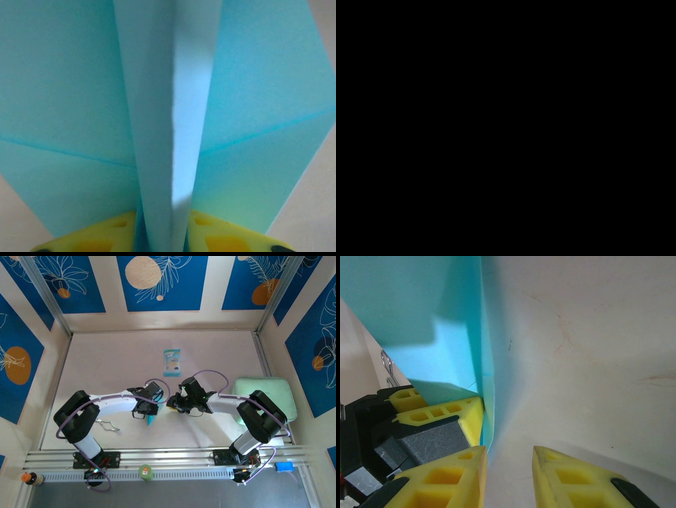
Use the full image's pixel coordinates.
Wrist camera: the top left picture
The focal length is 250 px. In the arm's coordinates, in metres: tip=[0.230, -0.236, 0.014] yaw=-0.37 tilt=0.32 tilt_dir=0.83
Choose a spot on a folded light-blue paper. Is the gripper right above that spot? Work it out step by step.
Folded light-blue paper: pixel (67, 91)
Where the gripper would land: (160, 222)
Offset right in the image ≈ -0.031 m
Offset up in the image ≈ 0.049 m
Image right, in the arm's axes = (cos(yaw), sin(yaw)) = (cos(-0.37), sin(-0.37)) = (0.932, -0.362)
Image up, in the arm's axes = (-sin(yaw), cos(yaw)) = (0.362, 0.932)
Move = offset right * image right + offset up * image up = -0.031 * (0.932, -0.362) + 0.049 * (0.362, 0.932) = (-0.011, 0.057) m
Goal = tip + move = (0.230, -0.236) + (-0.011, 0.057) = (0.219, -0.179) m
Distance to move = sqrt((-0.011)^2 + 0.057^2) = 0.058 m
Lined up (within 0.02 m)? 0.058 >= 0.02, so no
